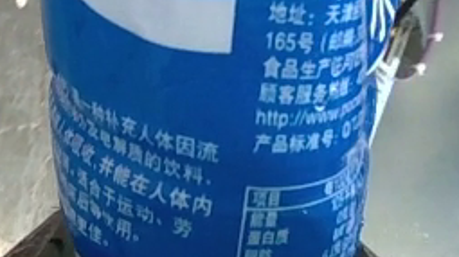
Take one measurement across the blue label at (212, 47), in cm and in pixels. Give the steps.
Actual size ≈ 4.0 cm
Opposite edges: (45, 34), (368, 61)
Size in pixels = sqrt((368 - 45)^2 + (61 - 34)^2) = 324 px
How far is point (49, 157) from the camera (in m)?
0.42
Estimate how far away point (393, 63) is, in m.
0.60
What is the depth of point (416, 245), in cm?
57.1
